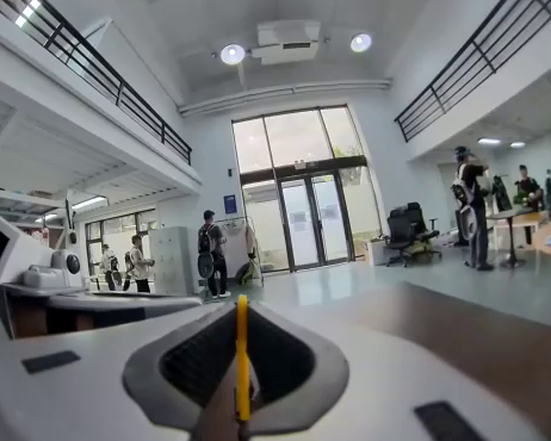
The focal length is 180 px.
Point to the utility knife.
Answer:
[242, 362]

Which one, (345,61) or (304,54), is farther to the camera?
(345,61)

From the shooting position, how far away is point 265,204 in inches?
155.24

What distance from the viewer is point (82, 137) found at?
993 mm

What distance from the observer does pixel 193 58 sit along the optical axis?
2756 millimetres

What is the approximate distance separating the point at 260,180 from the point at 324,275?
2.371 meters

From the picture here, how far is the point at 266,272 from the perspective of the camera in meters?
3.861

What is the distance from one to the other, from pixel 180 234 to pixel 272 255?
79.59 inches

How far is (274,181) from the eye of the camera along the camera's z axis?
3.979 m

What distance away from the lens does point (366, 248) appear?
3707 mm

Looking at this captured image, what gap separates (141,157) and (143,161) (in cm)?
6.6

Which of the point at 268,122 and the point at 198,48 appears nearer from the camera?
the point at 198,48

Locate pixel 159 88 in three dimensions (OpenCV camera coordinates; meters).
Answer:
(-2.237, -2.656, 2.583)

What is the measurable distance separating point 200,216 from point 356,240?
349.0cm

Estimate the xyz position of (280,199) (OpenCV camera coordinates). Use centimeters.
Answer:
(12.4, -46.0, 398.7)

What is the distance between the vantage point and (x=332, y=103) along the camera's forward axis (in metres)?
4.007

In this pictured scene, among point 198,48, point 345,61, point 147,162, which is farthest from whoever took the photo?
point 345,61

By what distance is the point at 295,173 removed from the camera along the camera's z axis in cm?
401.5
